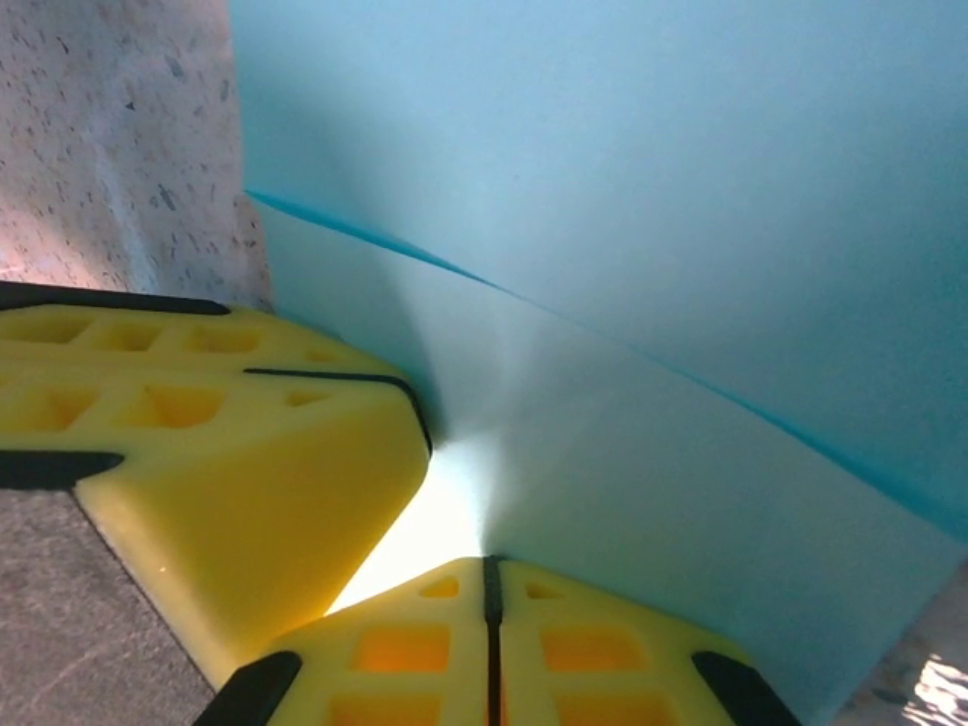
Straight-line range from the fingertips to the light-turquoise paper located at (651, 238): 6.2 centimeters.
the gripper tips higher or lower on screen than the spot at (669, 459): Lower.
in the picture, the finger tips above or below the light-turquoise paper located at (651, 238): Below.
